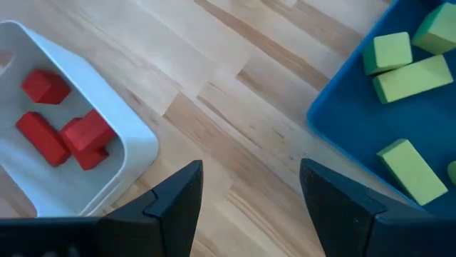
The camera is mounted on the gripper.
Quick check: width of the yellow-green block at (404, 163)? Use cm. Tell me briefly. Width-wise, the yellow-green block at (404, 163) comes in at 3 centimeters.
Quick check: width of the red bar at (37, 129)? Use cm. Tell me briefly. Width-wise, the red bar at (37, 129) comes in at 3 centimeters.
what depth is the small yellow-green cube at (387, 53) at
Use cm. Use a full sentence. The small yellow-green cube at (387, 53) lies at roughly 21 centimeters from the camera.
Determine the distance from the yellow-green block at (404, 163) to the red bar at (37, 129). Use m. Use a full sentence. The vector from the yellow-green block at (404, 163) to the red bar at (37, 129) has a length of 0.42 meters.
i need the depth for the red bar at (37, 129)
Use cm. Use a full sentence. The red bar at (37, 129) has a depth from the camera of 29 centimeters.
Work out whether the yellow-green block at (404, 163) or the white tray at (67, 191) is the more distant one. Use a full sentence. Seen from the camera, of the yellow-green block at (404, 163) and the white tray at (67, 191) the further one is the white tray.
